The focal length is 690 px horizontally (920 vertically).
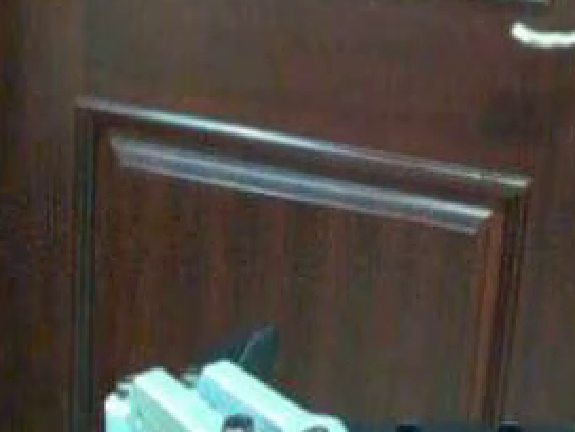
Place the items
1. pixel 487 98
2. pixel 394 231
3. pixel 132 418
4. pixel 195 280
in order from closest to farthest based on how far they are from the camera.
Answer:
pixel 132 418 → pixel 487 98 → pixel 394 231 → pixel 195 280

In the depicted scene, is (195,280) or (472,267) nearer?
(472,267)

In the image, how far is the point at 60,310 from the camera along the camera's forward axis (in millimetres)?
795

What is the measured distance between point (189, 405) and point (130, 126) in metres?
0.591

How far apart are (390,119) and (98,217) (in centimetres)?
31.4

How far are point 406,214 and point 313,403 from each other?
184mm

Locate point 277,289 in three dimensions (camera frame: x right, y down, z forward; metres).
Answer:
(-0.007, 0.054, 0.728)

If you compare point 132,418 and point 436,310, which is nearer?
point 132,418

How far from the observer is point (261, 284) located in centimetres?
73.2

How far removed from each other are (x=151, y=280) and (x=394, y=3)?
0.334 metres

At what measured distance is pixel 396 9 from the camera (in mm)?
634

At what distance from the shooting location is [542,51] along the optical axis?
605 millimetres

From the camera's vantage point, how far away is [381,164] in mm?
670

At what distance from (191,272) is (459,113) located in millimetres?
303

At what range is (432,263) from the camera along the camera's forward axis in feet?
2.229

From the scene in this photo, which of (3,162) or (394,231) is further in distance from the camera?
(3,162)

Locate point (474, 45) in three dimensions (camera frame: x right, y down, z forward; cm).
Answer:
(17.4, -11.9, 62.1)

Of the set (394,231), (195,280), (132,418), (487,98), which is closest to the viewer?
(132,418)

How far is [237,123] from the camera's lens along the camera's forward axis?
0.699 meters

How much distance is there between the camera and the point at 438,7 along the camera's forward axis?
2.043 feet

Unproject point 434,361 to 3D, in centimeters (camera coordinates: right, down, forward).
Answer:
(15.0, 11.0, 70.2)

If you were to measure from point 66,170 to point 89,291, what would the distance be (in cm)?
9.9

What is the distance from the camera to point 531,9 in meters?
0.600
